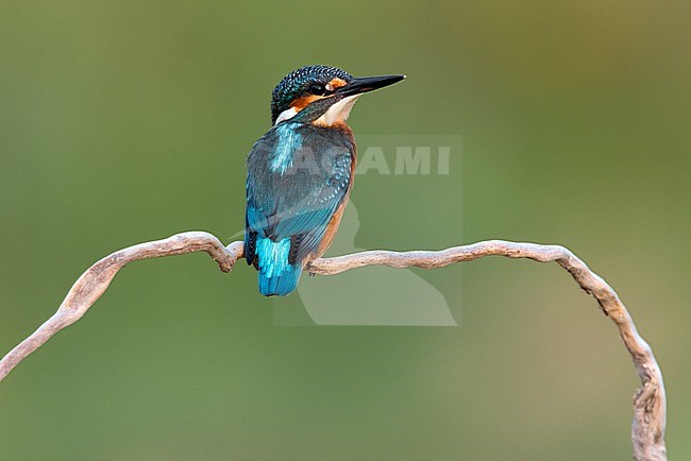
### width of the kingfisher at (302, 172)? I need it in centimetres.
5.8cm

### How far into the scene is the kingfisher at (302, 172), counting from the camera? I need it in centimetres.
81.2cm

